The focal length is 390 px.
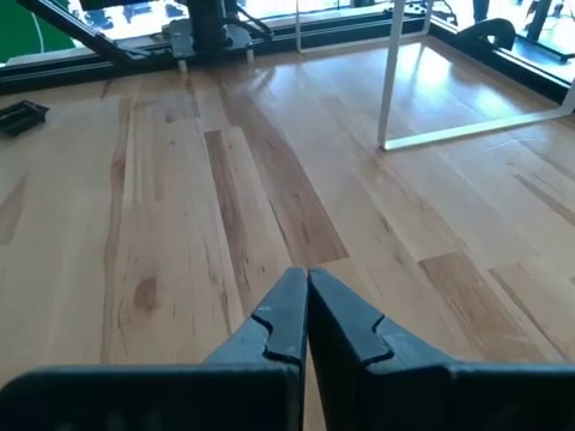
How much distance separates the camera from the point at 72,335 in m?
0.253

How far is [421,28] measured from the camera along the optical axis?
0.680m

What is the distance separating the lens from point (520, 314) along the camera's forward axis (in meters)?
0.256

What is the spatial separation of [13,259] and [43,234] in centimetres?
3.1

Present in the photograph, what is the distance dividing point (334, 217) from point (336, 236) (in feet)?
0.076

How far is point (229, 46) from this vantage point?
0.605 metres

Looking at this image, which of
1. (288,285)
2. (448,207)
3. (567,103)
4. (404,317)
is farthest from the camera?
(567,103)

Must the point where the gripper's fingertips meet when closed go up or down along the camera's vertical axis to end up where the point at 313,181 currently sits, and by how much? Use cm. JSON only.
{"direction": "up", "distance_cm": 5.1}

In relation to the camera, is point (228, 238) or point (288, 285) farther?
point (228, 238)

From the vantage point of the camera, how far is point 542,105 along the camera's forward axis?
0.465 meters

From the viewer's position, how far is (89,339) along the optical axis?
0.250m

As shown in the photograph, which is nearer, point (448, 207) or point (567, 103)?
point (448, 207)

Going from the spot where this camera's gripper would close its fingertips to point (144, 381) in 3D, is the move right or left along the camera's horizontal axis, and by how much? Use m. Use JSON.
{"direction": "left", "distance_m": 0.019}

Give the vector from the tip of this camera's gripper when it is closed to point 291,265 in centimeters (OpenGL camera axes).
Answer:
(-0.3, -1.9, -18.5)

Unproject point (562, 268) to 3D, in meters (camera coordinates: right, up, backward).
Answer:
(0.195, -0.038, -0.282)

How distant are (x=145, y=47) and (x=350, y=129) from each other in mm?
395

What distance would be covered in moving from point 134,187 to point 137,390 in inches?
14.64

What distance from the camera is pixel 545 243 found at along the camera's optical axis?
11.84 inches

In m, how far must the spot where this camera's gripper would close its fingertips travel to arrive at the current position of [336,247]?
0.200

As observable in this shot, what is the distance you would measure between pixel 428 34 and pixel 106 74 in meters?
0.539

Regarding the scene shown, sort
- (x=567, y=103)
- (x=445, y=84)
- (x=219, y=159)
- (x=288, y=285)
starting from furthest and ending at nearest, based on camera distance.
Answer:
(x=445, y=84)
(x=567, y=103)
(x=219, y=159)
(x=288, y=285)

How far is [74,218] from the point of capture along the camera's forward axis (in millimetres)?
344

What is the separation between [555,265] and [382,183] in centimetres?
14.7

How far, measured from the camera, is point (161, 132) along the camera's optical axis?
18.05 inches

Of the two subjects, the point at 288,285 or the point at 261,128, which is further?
the point at 261,128

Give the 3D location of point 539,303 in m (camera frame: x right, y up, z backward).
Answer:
(0.166, -0.058, -0.261)

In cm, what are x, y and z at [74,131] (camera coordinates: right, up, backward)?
(-26.4, 10.5, -47.0)
